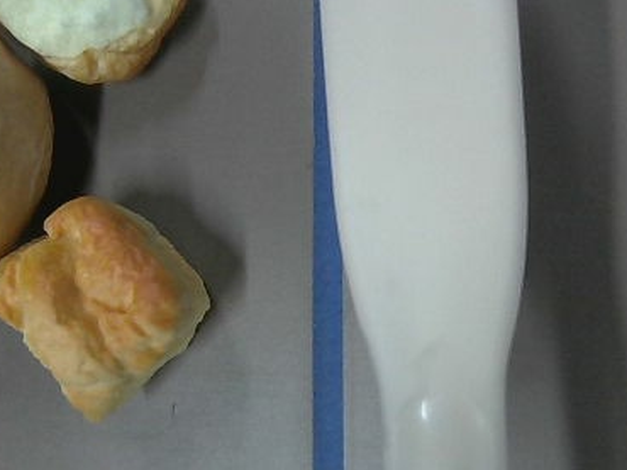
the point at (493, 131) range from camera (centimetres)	14.1
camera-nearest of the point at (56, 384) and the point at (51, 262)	point at (51, 262)
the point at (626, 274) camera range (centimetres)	23.1
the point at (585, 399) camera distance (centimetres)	23.1
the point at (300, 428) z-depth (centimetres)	25.1
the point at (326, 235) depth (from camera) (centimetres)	25.4
